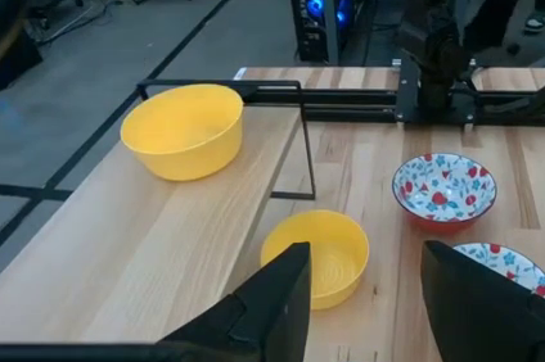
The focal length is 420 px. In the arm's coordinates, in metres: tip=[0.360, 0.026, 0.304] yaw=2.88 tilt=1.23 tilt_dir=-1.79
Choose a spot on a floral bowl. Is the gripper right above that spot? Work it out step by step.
Floral bowl: at (499, 257)
Going straight down, the gripper lands: below the image
Error right in the image ≈ 0.125 m
Error up in the image ≈ 0.210 m
Image right, in the arm's axes = (cos(yaw), sin(yaw)) = (cos(2.88), sin(2.88)) = (-0.966, 0.259)
Image up, in the arm's axes = (-sin(yaw), cos(yaw)) = (-0.259, -0.966)
Move = error right · image right + error up · image up = 0.125 · (-0.966, 0.259) + 0.210 · (-0.259, -0.966) = (-0.175, -0.170) m
New position = tip + move = (0.360, 0.026) + (-0.175, -0.170) = (0.185, -0.144) m
Length of the move = √((-0.175)² + (-0.170)²) = 0.244 m
Lined up (within 0.02 m)? 0.244 ≥ 0.02, so no
